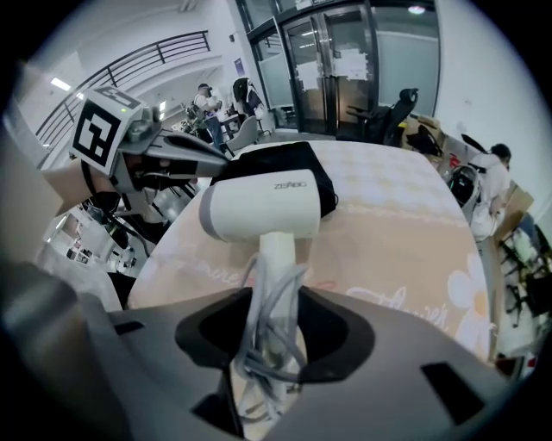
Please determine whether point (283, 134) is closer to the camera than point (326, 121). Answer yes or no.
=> No.
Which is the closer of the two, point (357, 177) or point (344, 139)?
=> Point (357, 177).
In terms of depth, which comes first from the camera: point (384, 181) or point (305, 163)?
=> Point (384, 181).
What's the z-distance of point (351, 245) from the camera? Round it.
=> 0.17m.
